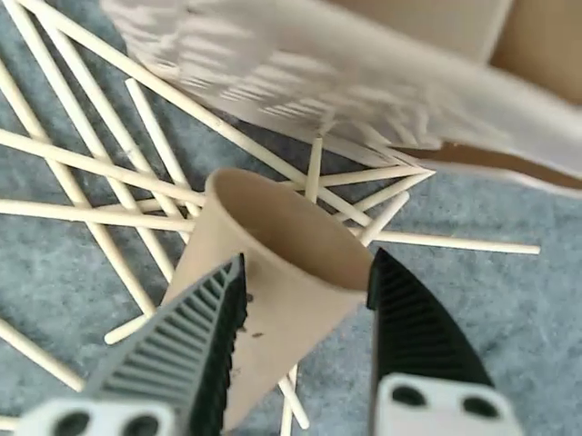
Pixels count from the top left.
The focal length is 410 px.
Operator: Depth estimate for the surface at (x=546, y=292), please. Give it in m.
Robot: 0.227 m
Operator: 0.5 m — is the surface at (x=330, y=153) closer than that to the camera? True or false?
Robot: true
